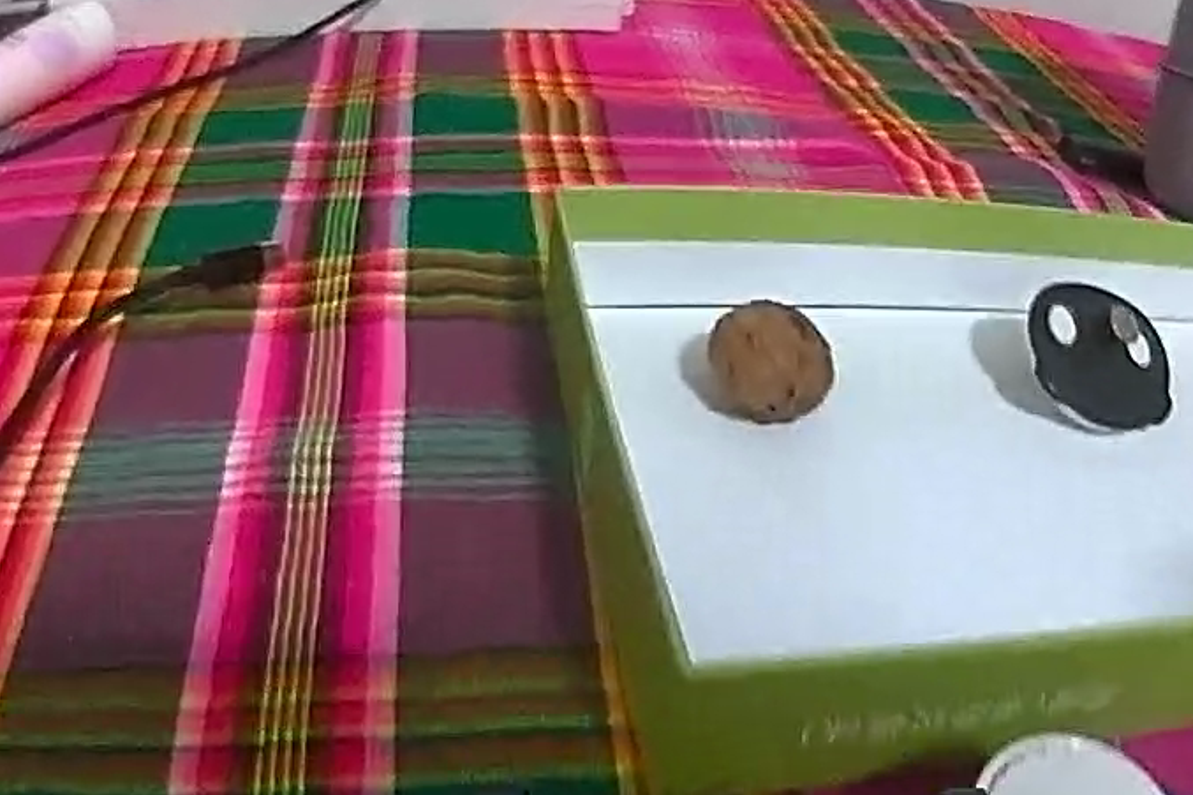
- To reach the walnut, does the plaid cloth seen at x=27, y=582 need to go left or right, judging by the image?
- Right
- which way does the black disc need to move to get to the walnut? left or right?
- Left
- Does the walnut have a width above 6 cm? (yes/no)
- No
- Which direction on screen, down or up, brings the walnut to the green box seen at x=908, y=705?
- Down
